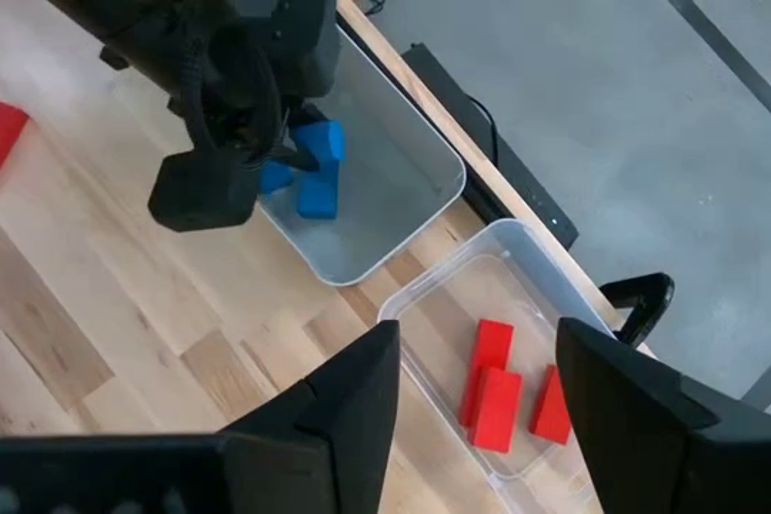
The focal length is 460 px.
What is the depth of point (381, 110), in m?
0.420
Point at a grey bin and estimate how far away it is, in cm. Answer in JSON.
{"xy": [404, 170], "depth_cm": 42.1}
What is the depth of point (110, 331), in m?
0.369
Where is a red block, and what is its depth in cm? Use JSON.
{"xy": [0, 120], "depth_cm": 37.5}
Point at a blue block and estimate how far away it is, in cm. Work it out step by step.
Location: (319, 136)
Opposite edges: (315, 123), (321, 163)
Span in pixels = √((321 − 315)² + (163 − 123)²) = 40 px
True span ≈ 3.4 cm
Distance from the camera = focal length × true span ÷ span in pixels = 460 × 3.4 ÷ 40 = 39.1 cm
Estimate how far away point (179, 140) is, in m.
0.404
